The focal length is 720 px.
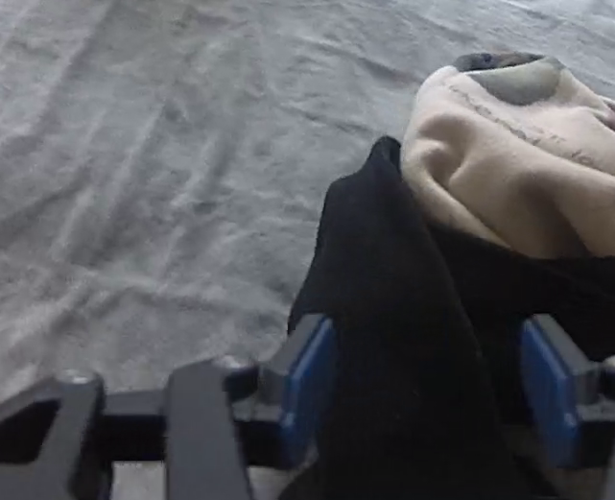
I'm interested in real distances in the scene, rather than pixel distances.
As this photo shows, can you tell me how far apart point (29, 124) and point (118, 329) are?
3.99 inches

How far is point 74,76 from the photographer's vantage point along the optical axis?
30.9 centimetres

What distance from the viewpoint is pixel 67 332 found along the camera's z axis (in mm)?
238

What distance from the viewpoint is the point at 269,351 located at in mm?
258

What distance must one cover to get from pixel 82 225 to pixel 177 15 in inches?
5.72

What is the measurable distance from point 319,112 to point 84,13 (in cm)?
13.1

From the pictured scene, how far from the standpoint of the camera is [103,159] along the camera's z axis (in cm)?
28.5

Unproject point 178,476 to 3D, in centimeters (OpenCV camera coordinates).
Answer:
(-1.5, 2.5, 7.7)

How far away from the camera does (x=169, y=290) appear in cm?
26.1

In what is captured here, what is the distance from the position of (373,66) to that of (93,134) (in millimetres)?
161

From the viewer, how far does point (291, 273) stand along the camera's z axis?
0.918 ft

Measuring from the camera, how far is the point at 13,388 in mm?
220

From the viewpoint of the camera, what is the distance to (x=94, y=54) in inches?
12.67

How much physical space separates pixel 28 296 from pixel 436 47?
0.907ft

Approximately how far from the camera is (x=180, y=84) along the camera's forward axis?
326 millimetres

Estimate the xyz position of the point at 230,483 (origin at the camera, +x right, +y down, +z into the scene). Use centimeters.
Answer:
(-0.9, 2.5, 7.6)

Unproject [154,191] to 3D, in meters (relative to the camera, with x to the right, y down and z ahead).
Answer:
(-0.062, -0.022, 0.285)
